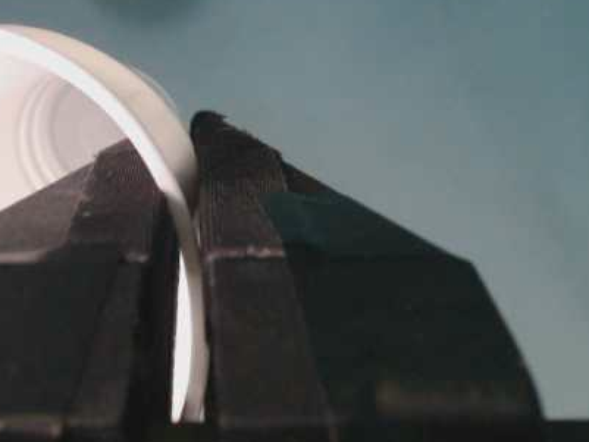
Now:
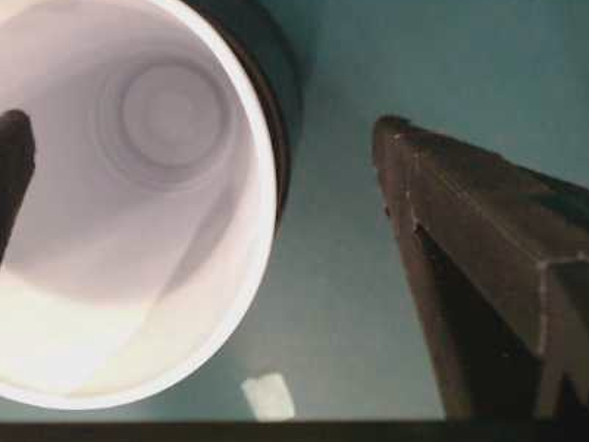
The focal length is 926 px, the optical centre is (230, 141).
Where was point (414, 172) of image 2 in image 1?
on the gripper
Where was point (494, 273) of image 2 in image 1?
on the gripper
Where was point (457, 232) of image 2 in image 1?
on the gripper
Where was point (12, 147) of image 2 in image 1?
on the gripper
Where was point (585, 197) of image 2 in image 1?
on the gripper
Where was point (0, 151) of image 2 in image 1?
on the gripper
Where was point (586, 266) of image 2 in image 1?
on the gripper
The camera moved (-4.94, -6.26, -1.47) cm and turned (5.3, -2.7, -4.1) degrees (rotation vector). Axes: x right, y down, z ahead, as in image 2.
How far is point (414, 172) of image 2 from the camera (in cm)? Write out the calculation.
Match in image 1: it moves with the camera, so can't triangulate
Estimated depth ≈ 10.6 cm
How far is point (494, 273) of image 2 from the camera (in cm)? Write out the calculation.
Match in image 1: it moves with the camera, so can't triangulate
Estimated depth ≈ 8.0 cm
